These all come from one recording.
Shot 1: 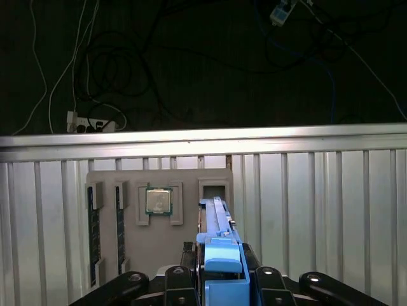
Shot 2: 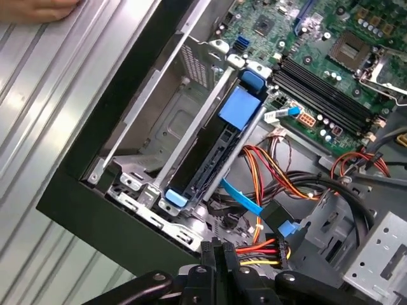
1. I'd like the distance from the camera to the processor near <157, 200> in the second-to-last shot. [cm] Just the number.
34.4
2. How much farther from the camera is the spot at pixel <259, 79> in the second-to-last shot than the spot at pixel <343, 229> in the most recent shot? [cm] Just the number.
86.7
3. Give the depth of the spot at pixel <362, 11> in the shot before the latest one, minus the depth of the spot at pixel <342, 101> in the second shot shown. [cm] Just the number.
87.5
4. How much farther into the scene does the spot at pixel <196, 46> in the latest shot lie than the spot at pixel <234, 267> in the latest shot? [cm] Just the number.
8.4
